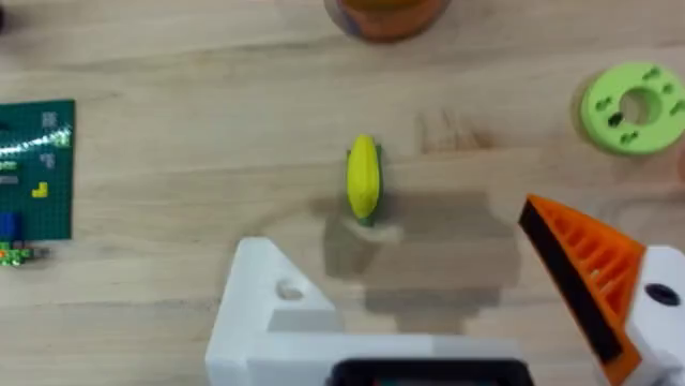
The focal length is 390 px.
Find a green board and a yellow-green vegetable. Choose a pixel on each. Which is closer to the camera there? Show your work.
Green board: at (36, 176), depth ≈ 44.6 cm
Yellow-green vegetable: at (364, 176), depth ≈ 37.5 cm
Compare the depths: 37.5 < 44.6
Answer: yellow-green vegetable
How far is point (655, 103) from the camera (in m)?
0.367
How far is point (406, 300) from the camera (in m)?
0.390
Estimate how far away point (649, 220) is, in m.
0.371
